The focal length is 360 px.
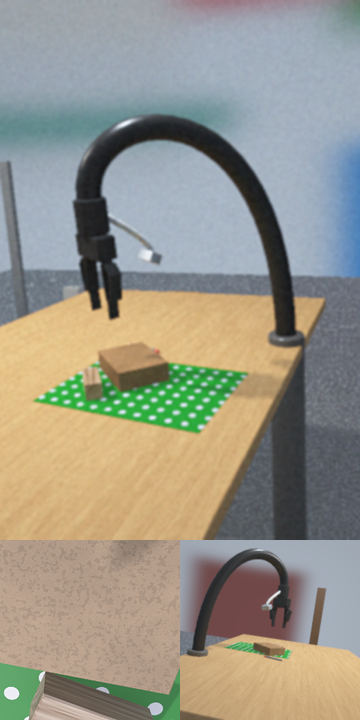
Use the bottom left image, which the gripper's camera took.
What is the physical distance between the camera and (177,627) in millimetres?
219

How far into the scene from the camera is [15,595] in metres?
0.20

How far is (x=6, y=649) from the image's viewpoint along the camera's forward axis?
217 mm

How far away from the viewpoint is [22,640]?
0.708ft
